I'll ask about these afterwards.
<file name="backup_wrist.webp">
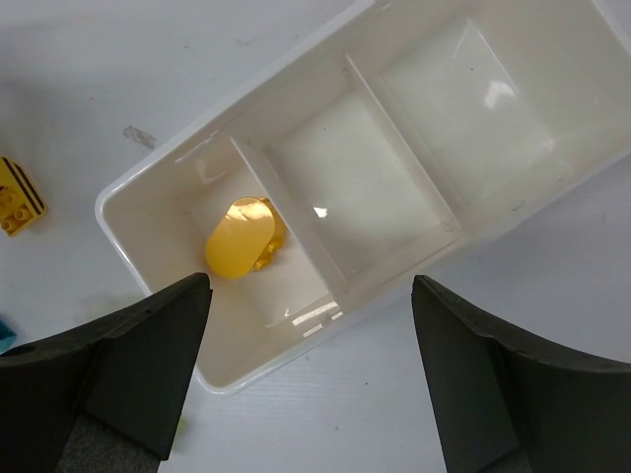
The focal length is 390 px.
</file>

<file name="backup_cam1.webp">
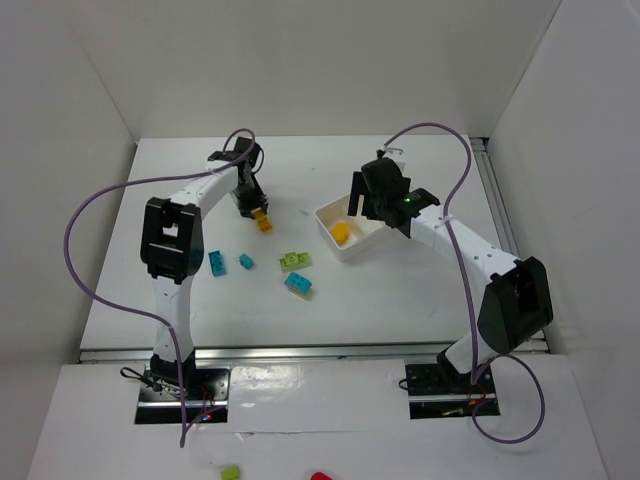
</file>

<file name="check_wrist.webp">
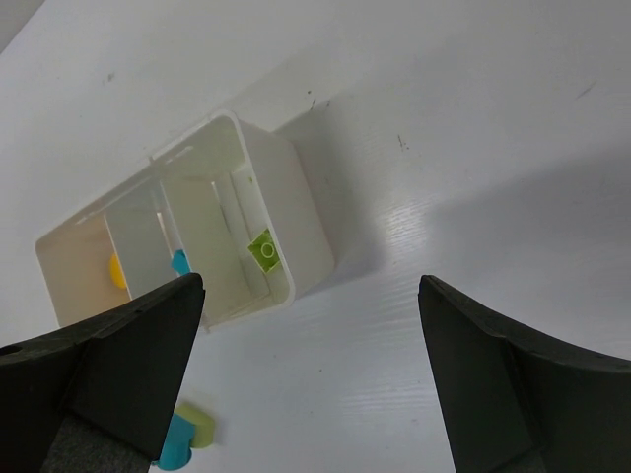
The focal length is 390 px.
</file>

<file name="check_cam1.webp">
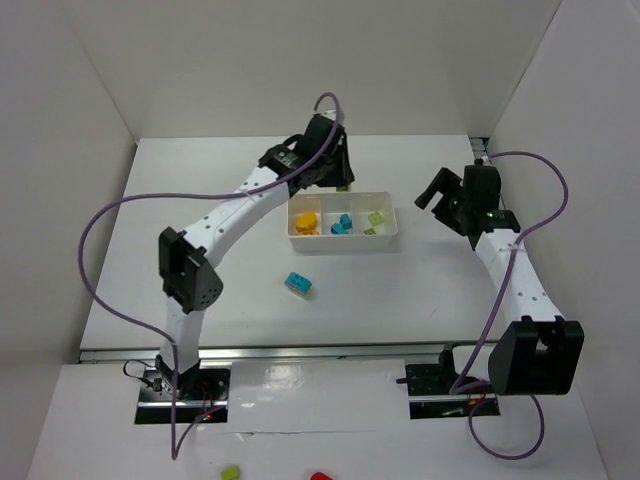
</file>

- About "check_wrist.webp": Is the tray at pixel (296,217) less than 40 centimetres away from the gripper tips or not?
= yes
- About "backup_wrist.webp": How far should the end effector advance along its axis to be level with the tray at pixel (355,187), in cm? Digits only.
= 13.5
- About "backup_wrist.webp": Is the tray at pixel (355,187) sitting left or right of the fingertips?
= right
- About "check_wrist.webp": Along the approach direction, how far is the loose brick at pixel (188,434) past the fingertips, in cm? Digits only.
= 1.6
